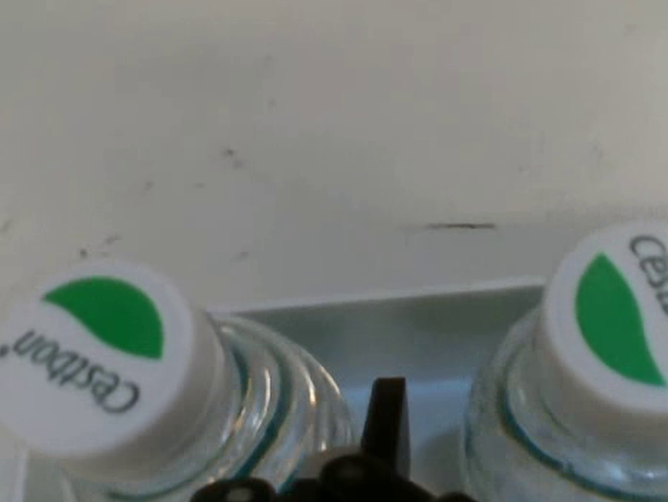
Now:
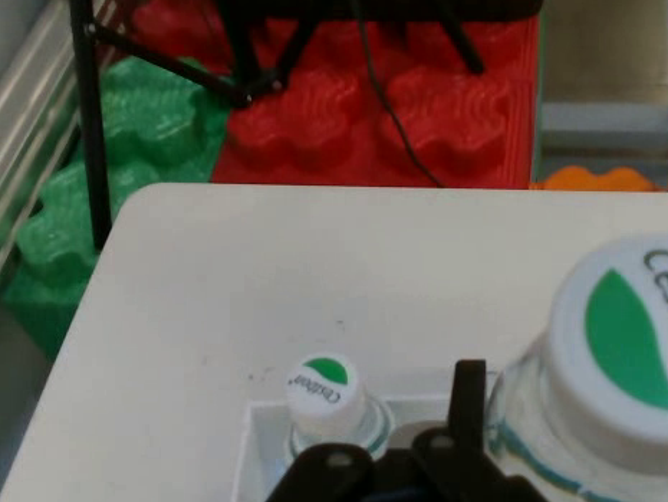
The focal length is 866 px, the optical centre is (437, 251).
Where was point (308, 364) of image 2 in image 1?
[57, 298]
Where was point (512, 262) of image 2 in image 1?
[504, 45]
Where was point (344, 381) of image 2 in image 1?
[152, 348]
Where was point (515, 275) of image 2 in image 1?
[510, 66]
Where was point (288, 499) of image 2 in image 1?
on the gripper
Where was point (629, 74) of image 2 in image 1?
out of view
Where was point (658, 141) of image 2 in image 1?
out of view
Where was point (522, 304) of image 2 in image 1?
[525, 113]
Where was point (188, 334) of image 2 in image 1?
out of view
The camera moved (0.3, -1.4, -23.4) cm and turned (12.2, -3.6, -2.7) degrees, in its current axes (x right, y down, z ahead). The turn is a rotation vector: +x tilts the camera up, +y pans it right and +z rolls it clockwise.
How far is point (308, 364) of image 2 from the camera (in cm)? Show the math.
Same point in image 1: (57, 298)
Lens distortion: small
Without the rotation = (57, 298) rotated by (-12.2, 3.6, 2.7) degrees = (103, 467)
Parallax in x = 103 - 308 = -205 px
Pixels from centre = 103 - 437 = -334 px
Depth = (focal length · move right - pixels from centre · move ahead) / parallax = (866 · 0.3 - (-334) · (-23.4)) / (-205) = (259.8 - 7815.6) / (-205) = -7555.8 / (-205) = 36.9 cm
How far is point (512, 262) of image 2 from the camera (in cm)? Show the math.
Same point in image 1: (504, 45)
Lens distortion: small
Without the rotation = (504, 45) rotated by (-12.2, 3.6, 2.7) degrees = (562, 237)
Parallax in x = 562 - 512 = 50 px
Pixels from centre = 562 - 437 = 125 px
Depth = (focal length · move right - pixels from centre · move ahead) / parallax = (866 · 0.3 - 125 · (-23.4)) / 50 = (259.8 - (-2925)) / 50 = 3184.8 / 50 = 63.7 cm
